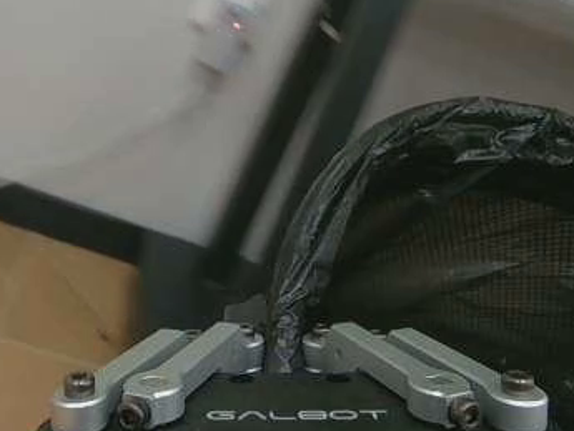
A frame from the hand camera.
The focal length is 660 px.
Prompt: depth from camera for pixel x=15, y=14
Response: ~76.4 centimeters.

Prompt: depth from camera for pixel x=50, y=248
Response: ~87.3 centimeters.

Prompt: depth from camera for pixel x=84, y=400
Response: ~14.7 centimeters.

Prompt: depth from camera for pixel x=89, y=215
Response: ~88.9 centimeters.

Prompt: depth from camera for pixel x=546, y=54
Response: ~86.6 centimeters.

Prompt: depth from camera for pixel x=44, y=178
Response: ~86.1 centimeters.

